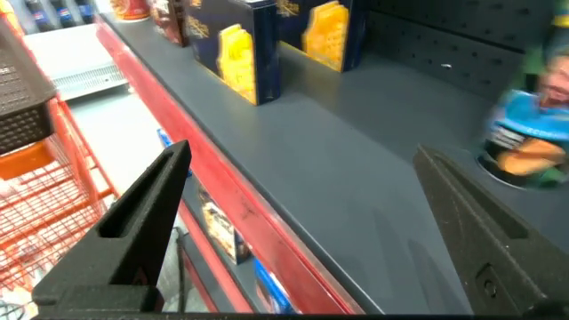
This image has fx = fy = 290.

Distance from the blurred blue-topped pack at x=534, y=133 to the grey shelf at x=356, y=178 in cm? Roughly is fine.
12

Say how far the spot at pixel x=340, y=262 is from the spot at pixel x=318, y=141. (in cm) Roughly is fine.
12

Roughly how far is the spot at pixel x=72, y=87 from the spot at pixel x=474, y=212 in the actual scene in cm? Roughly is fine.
204

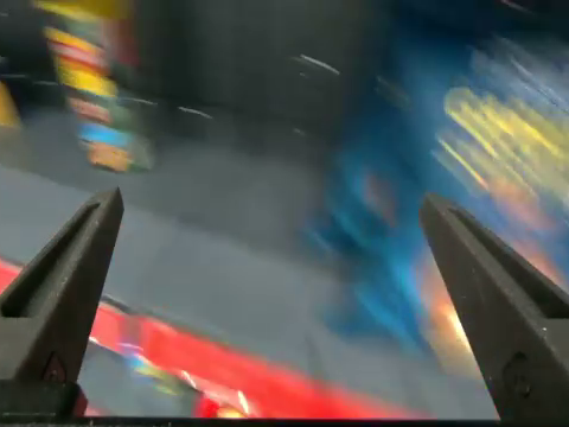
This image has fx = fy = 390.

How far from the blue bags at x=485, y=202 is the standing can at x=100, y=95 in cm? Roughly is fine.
37

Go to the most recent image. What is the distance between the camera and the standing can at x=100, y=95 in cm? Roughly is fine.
39

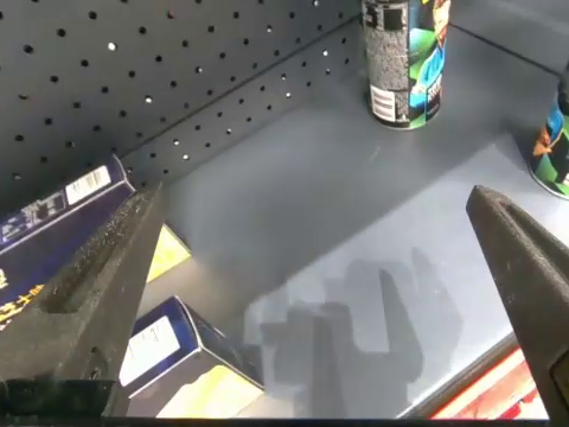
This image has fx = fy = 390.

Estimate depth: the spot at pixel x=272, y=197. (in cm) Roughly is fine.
35

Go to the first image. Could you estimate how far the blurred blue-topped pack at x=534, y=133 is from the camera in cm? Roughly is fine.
19

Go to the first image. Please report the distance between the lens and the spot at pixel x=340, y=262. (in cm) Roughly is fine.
18

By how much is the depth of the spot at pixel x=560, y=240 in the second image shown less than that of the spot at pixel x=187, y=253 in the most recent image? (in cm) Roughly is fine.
8

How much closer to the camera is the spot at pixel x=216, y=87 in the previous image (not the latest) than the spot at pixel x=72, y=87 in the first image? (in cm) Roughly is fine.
115

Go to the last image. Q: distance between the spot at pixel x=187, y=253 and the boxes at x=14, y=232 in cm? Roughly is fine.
12

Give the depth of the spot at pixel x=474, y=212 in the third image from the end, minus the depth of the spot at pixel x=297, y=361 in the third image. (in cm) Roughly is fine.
-18

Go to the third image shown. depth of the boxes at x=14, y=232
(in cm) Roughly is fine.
25

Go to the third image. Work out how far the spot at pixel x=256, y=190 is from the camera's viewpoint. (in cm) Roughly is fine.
36

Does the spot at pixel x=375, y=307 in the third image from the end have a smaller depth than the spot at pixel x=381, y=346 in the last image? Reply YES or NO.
YES

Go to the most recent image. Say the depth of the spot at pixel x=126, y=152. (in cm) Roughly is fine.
35

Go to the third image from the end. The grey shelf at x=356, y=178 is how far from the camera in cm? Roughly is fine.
23

